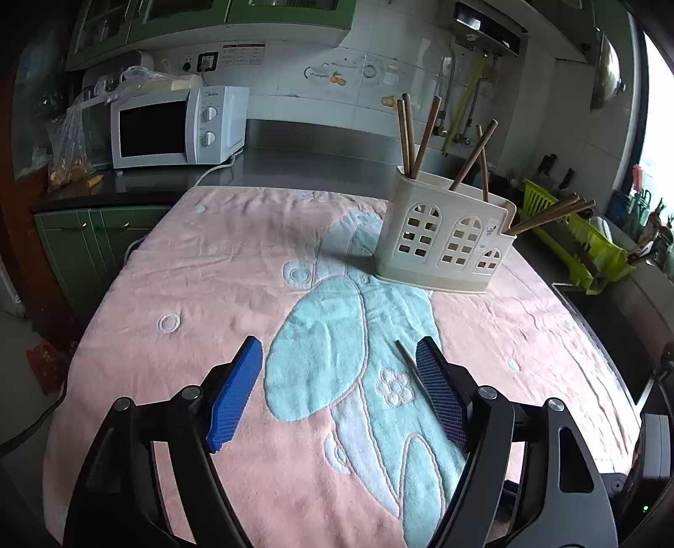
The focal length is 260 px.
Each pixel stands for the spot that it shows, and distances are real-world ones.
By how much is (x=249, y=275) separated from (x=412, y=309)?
0.677 feet

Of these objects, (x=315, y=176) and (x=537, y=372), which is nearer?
(x=537, y=372)

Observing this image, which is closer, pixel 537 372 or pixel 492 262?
pixel 537 372

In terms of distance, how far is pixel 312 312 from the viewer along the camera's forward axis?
0.921 feet

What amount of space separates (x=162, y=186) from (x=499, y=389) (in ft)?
2.604

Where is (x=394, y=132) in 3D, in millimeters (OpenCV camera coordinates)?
(236, -607, 994)

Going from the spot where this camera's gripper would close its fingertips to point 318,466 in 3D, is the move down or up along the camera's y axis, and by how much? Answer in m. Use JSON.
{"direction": "down", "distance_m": 0.110}

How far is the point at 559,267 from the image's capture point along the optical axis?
59.1 cm

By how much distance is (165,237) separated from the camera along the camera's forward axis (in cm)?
33.6

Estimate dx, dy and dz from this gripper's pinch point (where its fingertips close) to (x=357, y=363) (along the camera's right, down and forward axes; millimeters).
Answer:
(18, 53, 108)

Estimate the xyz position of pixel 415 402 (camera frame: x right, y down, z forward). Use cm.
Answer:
(7.0, 12.1, 21.3)

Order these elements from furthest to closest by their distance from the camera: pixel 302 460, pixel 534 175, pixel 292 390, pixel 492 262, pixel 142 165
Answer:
pixel 534 175, pixel 142 165, pixel 492 262, pixel 292 390, pixel 302 460

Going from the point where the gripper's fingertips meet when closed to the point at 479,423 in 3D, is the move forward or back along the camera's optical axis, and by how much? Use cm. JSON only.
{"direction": "back", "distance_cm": 7.1}

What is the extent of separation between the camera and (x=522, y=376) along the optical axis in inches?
9.69

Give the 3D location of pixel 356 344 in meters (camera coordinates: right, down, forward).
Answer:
(0.017, 0.073, 0.257)

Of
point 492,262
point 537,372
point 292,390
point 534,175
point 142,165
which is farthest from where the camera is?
point 534,175

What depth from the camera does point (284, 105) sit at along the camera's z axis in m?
0.867

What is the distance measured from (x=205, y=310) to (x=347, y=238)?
9.91 inches

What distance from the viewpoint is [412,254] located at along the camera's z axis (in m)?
0.326

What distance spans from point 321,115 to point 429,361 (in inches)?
42.00

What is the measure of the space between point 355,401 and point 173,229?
0.366 m

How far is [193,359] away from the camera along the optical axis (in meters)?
0.202

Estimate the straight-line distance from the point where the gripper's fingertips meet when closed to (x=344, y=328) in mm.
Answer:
142

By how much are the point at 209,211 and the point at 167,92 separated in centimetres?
49.2

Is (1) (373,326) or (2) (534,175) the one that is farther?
(2) (534,175)

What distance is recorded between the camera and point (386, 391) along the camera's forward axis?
0.722 feet

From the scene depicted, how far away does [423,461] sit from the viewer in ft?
0.546
